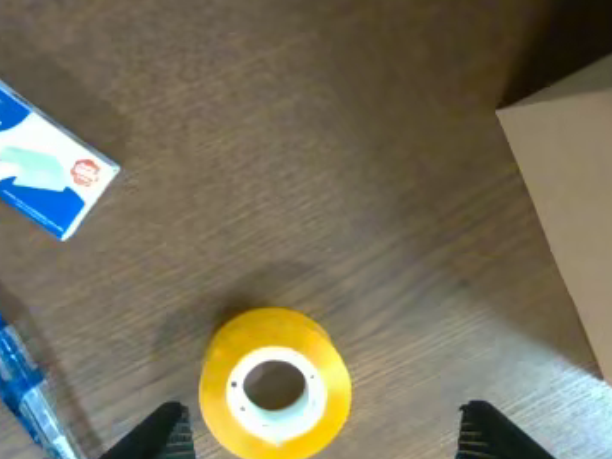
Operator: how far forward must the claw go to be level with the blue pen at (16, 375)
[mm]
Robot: 80 mm
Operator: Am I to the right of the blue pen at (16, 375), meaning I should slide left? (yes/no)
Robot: yes
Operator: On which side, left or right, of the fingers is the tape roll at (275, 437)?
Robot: left
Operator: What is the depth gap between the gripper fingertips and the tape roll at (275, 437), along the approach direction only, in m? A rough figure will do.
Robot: 0.08 m
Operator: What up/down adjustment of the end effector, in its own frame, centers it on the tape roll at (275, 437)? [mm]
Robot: 84 mm down
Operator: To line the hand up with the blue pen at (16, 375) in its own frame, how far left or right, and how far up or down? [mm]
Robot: 109 mm left; 57 mm down
